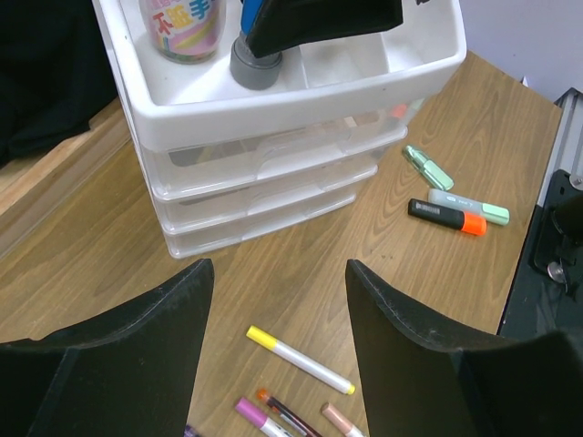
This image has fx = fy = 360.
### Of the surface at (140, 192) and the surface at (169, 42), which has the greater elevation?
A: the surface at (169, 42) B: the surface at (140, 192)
A

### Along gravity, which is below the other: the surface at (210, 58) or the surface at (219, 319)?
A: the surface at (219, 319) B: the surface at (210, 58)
A

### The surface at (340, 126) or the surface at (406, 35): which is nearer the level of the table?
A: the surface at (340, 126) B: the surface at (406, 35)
A

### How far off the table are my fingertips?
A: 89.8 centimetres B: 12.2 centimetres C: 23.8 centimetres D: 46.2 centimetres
C

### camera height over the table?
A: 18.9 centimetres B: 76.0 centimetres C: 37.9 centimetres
C

